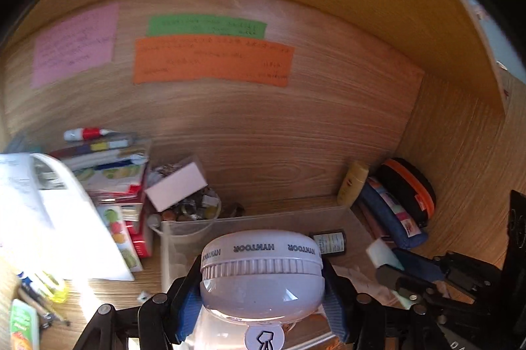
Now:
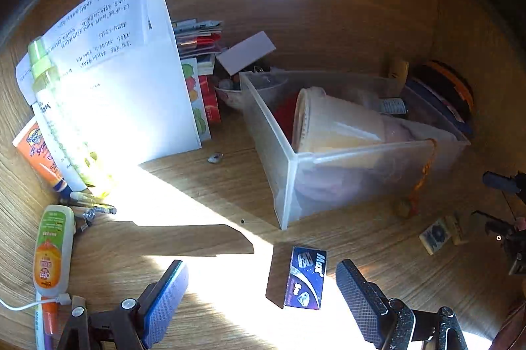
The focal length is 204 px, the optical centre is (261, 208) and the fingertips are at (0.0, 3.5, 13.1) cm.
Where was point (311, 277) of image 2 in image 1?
out of view
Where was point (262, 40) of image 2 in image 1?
[191, 177]
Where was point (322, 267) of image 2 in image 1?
out of view
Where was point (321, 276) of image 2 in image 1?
out of view
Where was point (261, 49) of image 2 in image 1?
[190, 187]
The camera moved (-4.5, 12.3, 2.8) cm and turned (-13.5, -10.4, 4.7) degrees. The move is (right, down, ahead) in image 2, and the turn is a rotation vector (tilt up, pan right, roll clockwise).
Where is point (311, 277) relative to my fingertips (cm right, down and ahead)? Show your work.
Same point in image 1: out of view, so can't triangulate
Estimated depth ≈ 13.9 cm
Right of the camera ≈ 3.6 cm
Down from the camera ≈ 5.0 cm
Offset = (right, down, depth) − fingertips = (3.6, 5.0, 13.9) − (0.0, 3.5, 13.1) = (3.6, 1.5, 0.8) cm
Between the fingers? maybe
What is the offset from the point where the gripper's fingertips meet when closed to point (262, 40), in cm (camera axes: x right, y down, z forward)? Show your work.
Same point in image 1: (191, 177)
Lens distortion: too large to triangulate
Estimated depth ≈ 18.7 cm
Right of the camera ≈ 0.0 cm
Down from the camera ≈ -20.8 cm
Offset = (right, down, depth) − fingertips = (0.0, -20.8, 18.7) − (0.0, 3.5, 13.1) = (0.0, -24.3, 5.6) cm
Between the fingers? no
